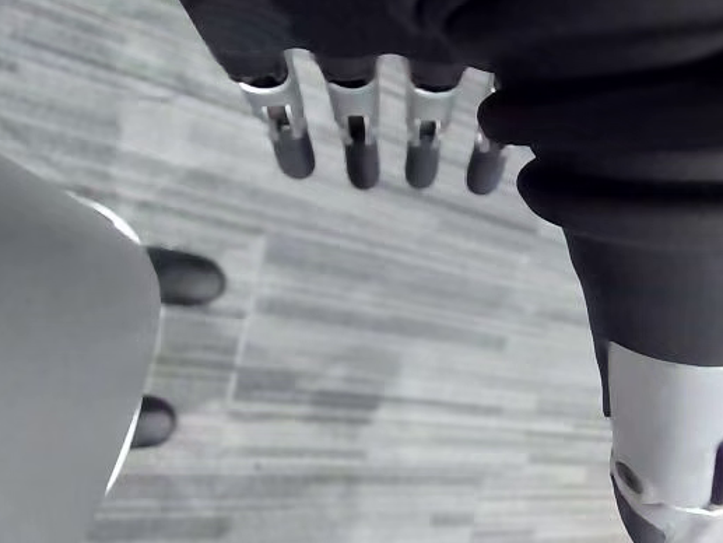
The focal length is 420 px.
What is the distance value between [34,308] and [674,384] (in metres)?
0.19

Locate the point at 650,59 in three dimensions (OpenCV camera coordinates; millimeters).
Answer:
(41, -30, 57)

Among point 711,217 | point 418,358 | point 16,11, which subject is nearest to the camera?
point 711,217

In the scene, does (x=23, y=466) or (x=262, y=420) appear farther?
(x=262, y=420)

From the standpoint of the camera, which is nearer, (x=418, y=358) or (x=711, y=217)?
(x=711, y=217)

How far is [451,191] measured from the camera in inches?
29.00

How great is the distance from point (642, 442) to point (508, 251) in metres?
0.71

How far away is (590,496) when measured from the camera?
93.7 cm

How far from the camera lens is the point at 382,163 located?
27.14 inches

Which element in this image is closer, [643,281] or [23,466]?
[643,281]

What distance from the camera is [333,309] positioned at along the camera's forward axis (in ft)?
2.24

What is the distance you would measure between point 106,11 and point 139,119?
0.13 meters

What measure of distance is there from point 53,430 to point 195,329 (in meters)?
0.47

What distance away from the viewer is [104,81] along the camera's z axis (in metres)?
0.56

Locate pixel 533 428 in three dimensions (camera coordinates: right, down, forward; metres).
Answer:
(0.358, 0.328, 0.855)

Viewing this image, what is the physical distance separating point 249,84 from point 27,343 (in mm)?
115

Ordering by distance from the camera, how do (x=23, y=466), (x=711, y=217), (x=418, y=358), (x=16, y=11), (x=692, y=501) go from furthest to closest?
(x=418, y=358), (x=16, y=11), (x=23, y=466), (x=692, y=501), (x=711, y=217)

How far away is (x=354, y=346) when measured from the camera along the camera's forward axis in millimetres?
699

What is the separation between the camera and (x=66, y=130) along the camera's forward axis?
1.799 feet

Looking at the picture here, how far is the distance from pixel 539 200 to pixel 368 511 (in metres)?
0.79

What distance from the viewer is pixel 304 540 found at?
69.9cm

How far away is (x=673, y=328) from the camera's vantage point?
0.07 m

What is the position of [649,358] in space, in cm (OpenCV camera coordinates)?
(5.9, 1.8, 8.2)
